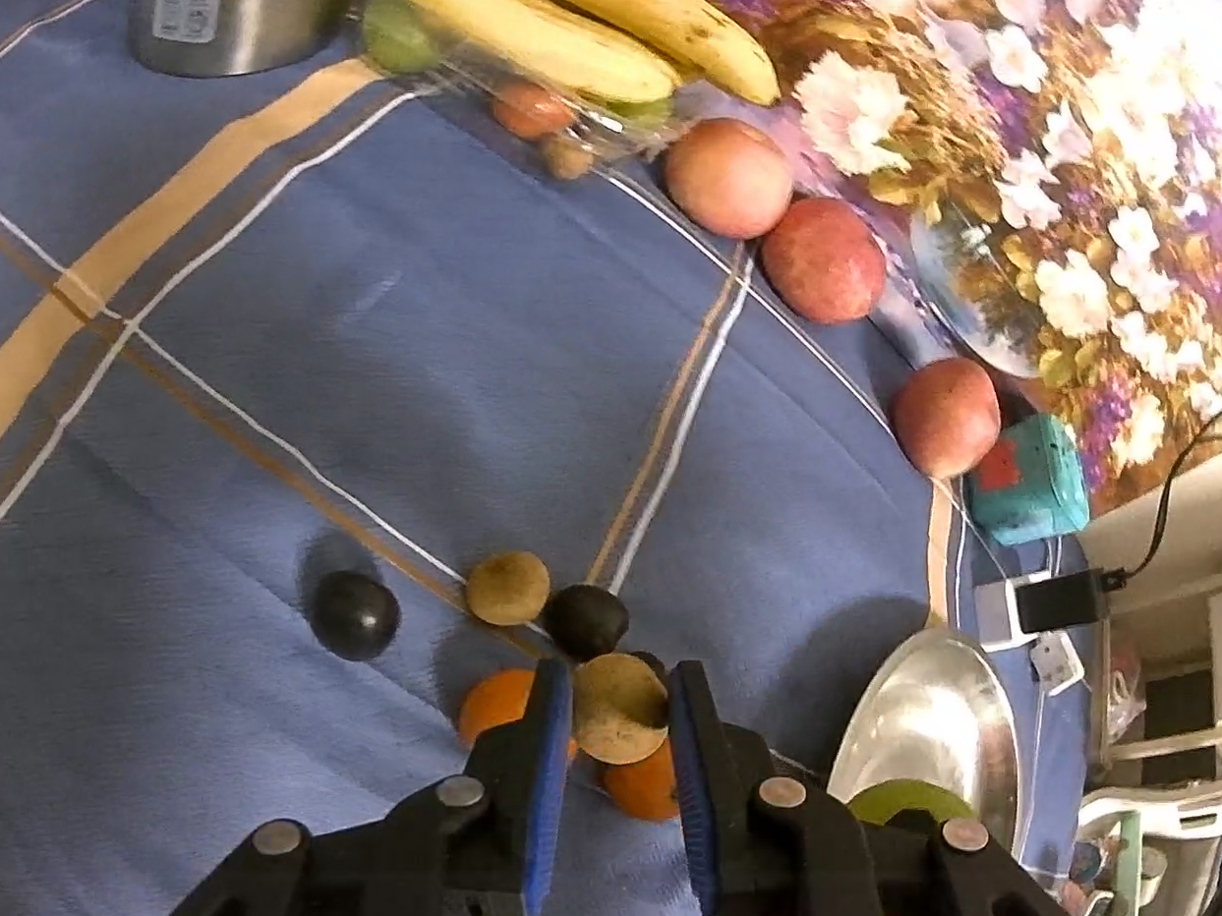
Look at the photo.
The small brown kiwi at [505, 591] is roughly 2.6 cm across.
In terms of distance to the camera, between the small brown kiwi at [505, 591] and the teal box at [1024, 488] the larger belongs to the teal box.
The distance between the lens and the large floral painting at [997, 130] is 25.3 cm.
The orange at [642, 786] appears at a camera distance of 18.2 cm.
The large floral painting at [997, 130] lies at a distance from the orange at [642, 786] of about 39.8 cm.
